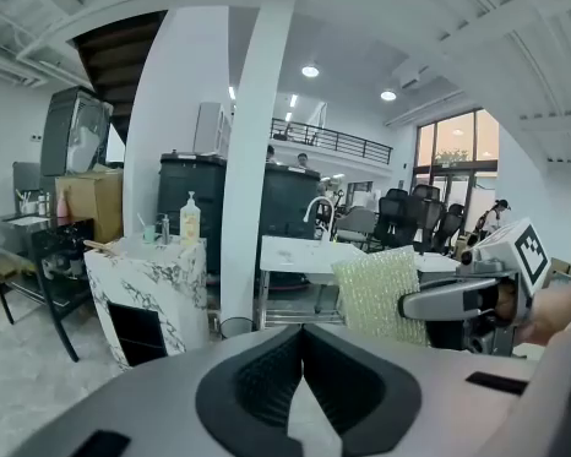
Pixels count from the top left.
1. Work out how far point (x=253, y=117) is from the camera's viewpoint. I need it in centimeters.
98.6
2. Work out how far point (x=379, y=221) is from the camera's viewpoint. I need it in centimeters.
262.1
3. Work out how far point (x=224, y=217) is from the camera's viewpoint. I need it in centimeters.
108.3
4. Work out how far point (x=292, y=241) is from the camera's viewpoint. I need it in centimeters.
131.4
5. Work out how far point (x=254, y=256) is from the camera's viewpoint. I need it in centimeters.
115.1
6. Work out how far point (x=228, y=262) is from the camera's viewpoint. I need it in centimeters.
113.8
